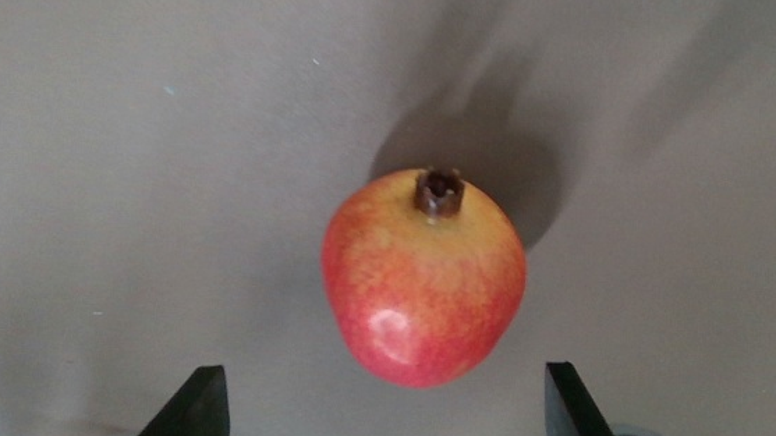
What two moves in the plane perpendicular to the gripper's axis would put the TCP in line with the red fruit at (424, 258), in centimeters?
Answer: 1.1cm right / 3.3cm up.
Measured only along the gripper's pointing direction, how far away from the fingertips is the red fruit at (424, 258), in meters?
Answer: 0.013m.
